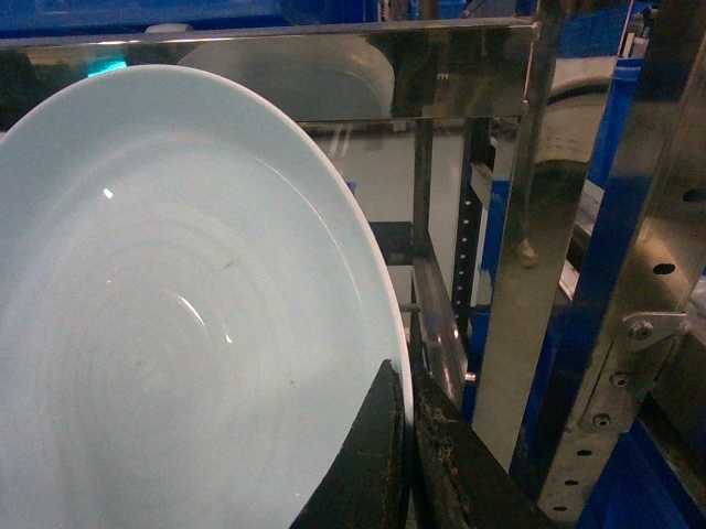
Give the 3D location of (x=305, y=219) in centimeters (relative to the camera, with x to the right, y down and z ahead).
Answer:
(-1.4, -1.4, 11.3)

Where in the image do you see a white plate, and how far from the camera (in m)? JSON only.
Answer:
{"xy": [189, 320], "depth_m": 0.128}

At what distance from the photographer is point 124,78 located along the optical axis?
0.388ft

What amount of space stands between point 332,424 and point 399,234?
3.094ft

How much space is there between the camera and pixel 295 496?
112 millimetres

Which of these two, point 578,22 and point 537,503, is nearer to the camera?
point 578,22

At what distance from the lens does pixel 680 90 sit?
22.0 cm

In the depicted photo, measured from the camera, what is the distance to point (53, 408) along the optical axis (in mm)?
144

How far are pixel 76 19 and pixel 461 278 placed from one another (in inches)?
34.49

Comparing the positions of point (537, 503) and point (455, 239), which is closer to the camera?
point (537, 503)

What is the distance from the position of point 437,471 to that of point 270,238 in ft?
0.24

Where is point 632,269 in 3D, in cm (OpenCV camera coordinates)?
(17.1, -0.3, 27.7)

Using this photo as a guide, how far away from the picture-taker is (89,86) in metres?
0.12

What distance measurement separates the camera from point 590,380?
1.105 ft

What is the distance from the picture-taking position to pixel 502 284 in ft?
0.83

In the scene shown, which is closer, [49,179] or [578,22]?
[49,179]

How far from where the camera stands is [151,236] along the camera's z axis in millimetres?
136

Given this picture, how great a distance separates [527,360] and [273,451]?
8.49 inches
